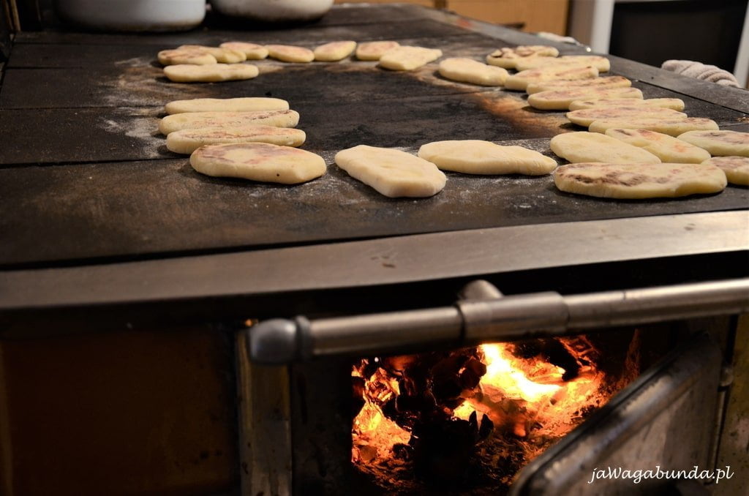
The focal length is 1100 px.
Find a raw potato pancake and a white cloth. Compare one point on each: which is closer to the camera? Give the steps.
Raw potato pancake: pixel (640, 180), depth ≈ 103.9 cm
White cloth: pixel (701, 72), depth ≈ 154.6 cm
Compare the depths: 103.9 < 154.6
Answer: raw potato pancake
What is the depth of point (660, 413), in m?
0.918
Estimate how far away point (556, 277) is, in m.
0.907
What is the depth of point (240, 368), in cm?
91.4
